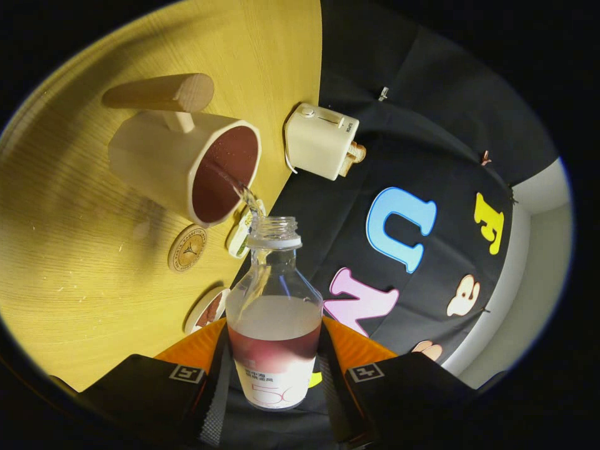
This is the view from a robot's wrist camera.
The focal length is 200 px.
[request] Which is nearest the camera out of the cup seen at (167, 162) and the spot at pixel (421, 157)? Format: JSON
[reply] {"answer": "cup seen at (167, 162)"}
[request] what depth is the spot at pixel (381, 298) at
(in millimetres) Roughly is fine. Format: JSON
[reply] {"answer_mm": 698}
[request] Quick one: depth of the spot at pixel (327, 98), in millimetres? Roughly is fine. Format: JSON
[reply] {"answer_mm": 836}
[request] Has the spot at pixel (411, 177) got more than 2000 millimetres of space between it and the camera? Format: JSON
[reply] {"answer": false}
